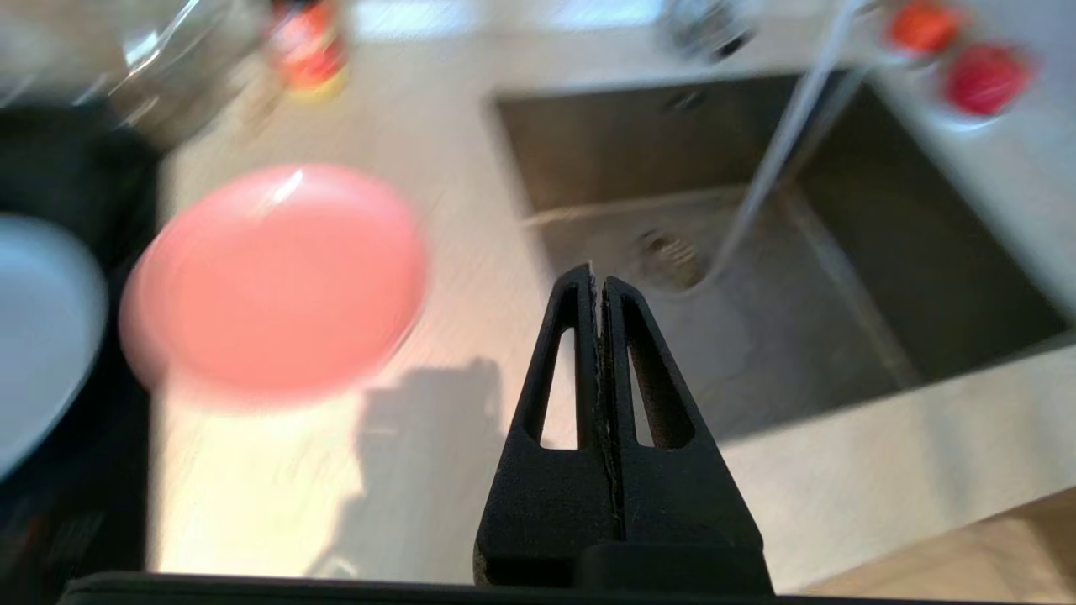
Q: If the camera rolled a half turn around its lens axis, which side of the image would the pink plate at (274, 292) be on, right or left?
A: Right
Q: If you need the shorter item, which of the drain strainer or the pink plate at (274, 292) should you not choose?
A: The pink plate
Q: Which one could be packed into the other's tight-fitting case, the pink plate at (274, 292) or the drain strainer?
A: The drain strainer
